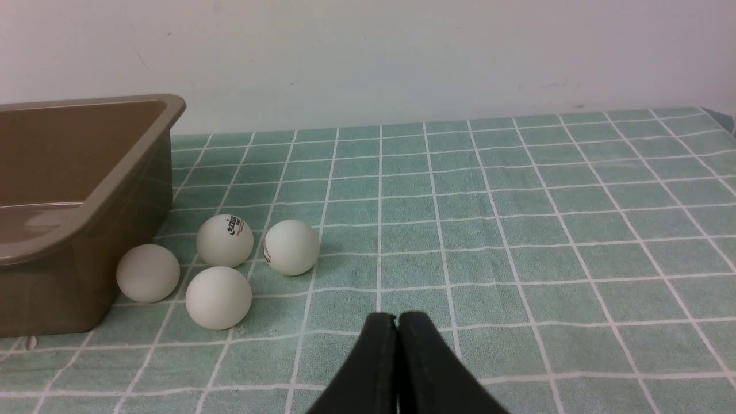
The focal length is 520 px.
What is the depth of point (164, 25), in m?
0.542
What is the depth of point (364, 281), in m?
0.369
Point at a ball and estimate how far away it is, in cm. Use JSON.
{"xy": [219, 296], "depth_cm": 32.2}
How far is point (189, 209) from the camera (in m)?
0.469
